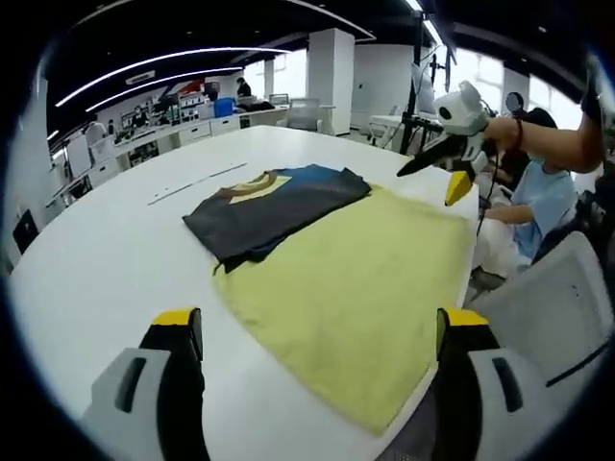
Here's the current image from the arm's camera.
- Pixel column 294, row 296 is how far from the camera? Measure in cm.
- 20.2 centimetres
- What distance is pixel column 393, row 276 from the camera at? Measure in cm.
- 22.4 centimetres
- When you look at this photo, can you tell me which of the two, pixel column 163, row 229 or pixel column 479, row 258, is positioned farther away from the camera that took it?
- pixel column 479, row 258
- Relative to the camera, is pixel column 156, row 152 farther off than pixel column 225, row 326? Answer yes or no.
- yes
